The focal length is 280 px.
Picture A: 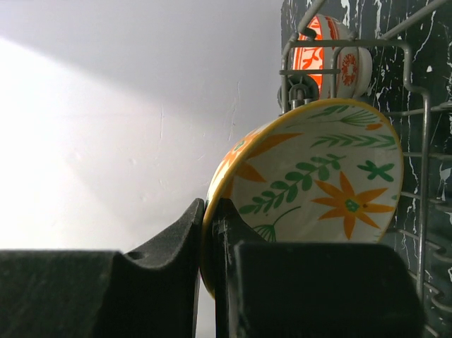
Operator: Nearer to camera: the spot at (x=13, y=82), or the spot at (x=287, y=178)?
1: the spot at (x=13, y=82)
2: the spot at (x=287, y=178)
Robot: 2: the spot at (x=287, y=178)
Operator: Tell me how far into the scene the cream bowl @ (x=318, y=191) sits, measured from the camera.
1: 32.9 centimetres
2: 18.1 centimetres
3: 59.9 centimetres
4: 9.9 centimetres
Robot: 2: 18.1 centimetres
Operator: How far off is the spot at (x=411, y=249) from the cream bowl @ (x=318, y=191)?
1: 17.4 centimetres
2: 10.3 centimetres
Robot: 2: 10.3 centimetres
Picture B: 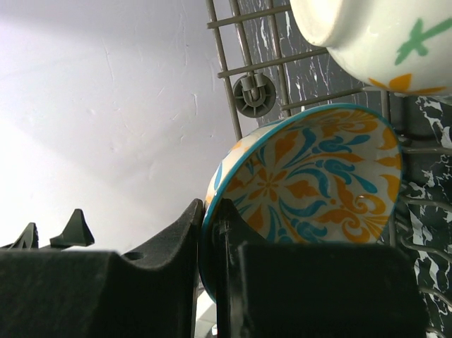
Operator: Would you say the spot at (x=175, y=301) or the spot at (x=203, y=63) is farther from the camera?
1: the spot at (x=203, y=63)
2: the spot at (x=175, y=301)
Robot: 1: the spot at (x=203, y=63)
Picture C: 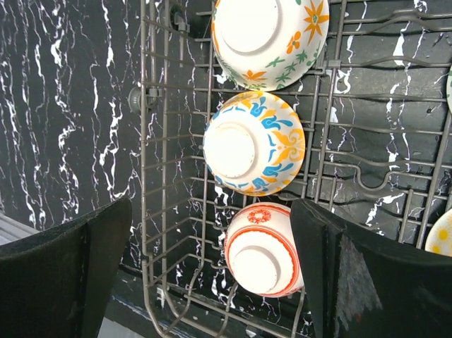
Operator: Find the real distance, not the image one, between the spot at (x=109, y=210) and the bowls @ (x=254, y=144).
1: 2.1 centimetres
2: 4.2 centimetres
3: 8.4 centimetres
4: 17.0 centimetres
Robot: 4: 17.0 centimetres
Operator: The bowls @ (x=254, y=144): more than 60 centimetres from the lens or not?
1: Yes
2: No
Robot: 2: No
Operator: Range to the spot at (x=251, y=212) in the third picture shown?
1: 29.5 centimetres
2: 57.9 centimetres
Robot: 1: 29.5 centimetres
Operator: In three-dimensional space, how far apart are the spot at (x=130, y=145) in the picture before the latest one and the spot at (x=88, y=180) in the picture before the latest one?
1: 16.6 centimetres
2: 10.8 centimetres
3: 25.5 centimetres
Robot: 1: 16.6 centimetres
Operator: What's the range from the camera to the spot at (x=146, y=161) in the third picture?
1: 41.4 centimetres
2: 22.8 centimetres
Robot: 1: 41.4 centimetres
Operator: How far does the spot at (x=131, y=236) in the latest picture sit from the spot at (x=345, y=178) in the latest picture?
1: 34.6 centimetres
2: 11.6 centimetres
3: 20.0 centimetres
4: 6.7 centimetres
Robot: 1: 34.6 centimetres
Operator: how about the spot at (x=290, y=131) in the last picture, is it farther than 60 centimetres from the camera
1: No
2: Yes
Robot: 1: No
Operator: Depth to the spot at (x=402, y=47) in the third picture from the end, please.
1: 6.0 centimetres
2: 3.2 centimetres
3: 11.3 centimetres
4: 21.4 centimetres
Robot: 4: 21.4 centimetres
